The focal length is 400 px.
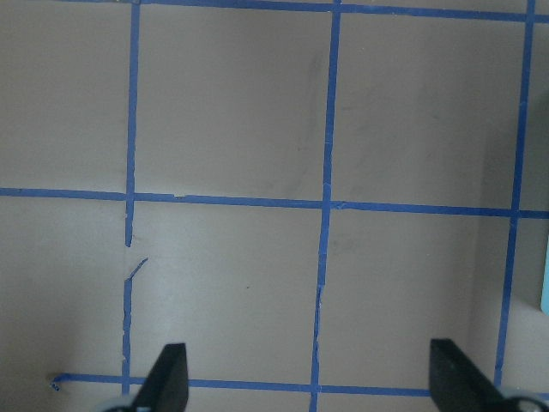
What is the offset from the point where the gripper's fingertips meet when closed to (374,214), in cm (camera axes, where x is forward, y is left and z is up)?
(34.1, -10.9, 4.6)

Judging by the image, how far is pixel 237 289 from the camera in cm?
50.8

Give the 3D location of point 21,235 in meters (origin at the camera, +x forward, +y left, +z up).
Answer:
(0.501, 0.327, -0.041)

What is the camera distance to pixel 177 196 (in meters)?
0.498

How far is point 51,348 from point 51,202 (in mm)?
192

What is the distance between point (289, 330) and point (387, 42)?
382 mm

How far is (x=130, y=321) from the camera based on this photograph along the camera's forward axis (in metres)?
0.511

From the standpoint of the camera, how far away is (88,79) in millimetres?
486

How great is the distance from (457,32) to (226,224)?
37.1 centimetres

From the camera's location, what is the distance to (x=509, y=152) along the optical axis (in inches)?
19.48

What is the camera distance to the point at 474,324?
20.19 inches

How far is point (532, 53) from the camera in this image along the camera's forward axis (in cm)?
48.5

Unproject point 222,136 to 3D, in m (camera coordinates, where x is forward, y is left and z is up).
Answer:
(0.492, 0.071, 0.082)

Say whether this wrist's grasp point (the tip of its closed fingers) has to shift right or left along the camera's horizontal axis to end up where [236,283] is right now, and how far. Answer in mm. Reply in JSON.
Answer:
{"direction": "left", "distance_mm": 66}

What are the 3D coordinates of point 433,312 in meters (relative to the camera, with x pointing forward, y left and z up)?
(0.511, -0.199, -0.140)

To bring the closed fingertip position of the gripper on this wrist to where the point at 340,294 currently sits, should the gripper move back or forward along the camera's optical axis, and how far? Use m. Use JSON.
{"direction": "forward", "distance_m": 0.350}

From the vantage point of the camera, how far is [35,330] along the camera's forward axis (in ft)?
1.678

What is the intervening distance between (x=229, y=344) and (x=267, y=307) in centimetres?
6.9

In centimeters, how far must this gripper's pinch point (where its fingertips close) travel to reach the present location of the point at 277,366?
38.8

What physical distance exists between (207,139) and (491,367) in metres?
0.472

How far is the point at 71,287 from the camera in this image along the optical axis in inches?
19.97

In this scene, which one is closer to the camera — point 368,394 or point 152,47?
point 152,47

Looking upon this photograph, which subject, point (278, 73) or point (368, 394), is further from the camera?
point (368, 394)

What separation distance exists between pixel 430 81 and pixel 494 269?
25.1cm
